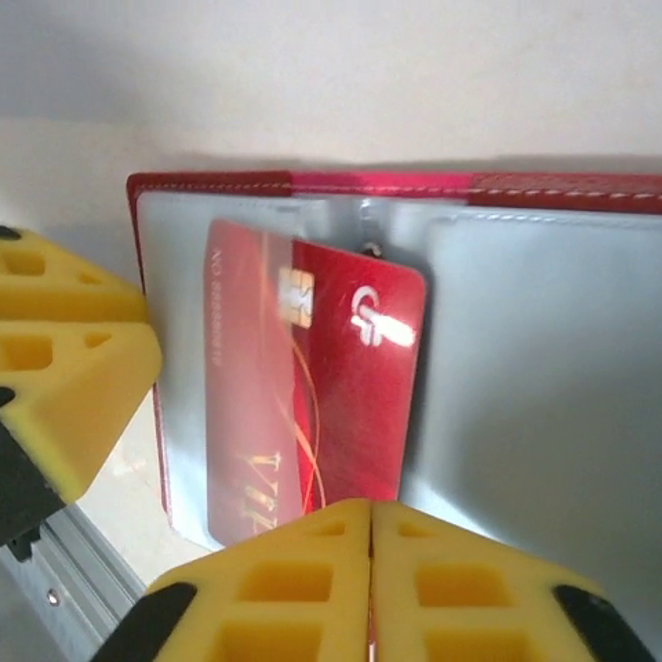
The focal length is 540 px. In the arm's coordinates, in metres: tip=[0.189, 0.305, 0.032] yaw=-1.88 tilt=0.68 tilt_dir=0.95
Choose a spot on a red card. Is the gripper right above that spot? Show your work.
Red card: at (315, 324)
Going straight down, the gripper lands at: (413, 493)
Gap right in the picture ≈ -0.020 m
Gap up in the picture ≈ 0.032 m
Picture right, in the arm's axes = (cos(yaw), sin(yaw)) = (cos(-1.88), sin(-1.88)) = (-0.304, -0.953)
Picture up, in the arm's axes = (-sin(yaw), cos(yaw)) = (0.953, -0.304)
Move = gap right × picture right + gap up × picture up = -0.020 × (-0.304, -0.953) + 0.032 × (0.953, -0.304) = (0.037, 0.009) m
New position = tip + move = (0.189, 0.305) + (0.037, 0.009) = (0.226, 0.314) m
Length of the move = √(0.037² + 0.009²) = 0.038 m
Lined up (within 0.02 m)? 0.038 ≥ 0.02, so no
